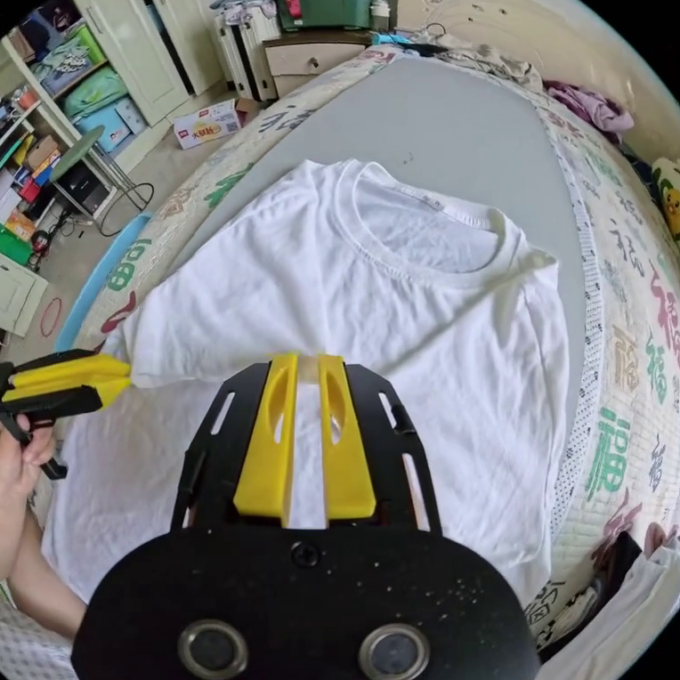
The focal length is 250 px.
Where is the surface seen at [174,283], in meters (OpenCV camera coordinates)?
(-0.175, -0.064, 0.229)

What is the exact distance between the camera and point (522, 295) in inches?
7.90

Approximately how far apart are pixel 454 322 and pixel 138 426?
32.0cm

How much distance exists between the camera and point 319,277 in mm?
234

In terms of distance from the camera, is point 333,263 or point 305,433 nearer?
point 305,433

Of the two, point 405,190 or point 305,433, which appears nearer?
point 305,433

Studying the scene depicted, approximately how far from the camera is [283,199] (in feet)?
0.88

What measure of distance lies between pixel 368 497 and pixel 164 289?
0.889 ft

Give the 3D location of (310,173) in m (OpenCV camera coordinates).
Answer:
(-0.031, -0.206, 0.271)

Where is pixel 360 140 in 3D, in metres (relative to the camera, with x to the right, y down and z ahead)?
(0.040, -0.304, 0.317)

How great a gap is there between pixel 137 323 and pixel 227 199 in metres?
0.20

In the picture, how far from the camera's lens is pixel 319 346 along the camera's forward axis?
212 millimetres

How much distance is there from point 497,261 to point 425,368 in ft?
0.50

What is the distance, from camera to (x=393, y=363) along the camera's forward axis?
20.8 cm

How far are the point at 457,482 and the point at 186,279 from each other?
325 millimetres

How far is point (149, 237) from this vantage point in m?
0.30

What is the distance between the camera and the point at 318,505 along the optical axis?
6.61 inches

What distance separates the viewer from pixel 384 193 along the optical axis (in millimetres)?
265

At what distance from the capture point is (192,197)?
1.055 feet

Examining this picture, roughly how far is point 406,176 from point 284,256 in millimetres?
197
